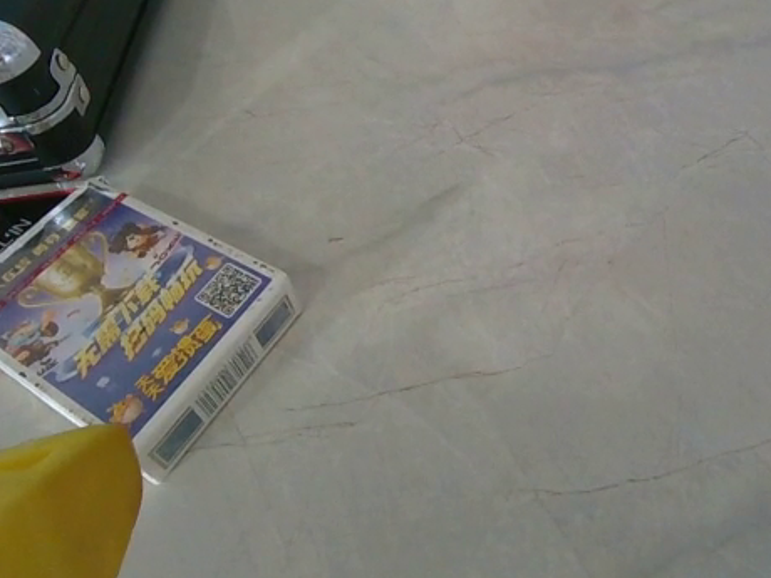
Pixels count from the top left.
- Give me the side offset to the small card box near column 119, row 317, measured from the fingertips.
[A] 0.094 metres left [B] 0.094 metres right
- [A] 0.094 metres left
- How far is the small card box near column 119, row 317 from where the picture was taken?
[A] 0.180 metres [B] 0.087 metres
- [A] 0.180 metres
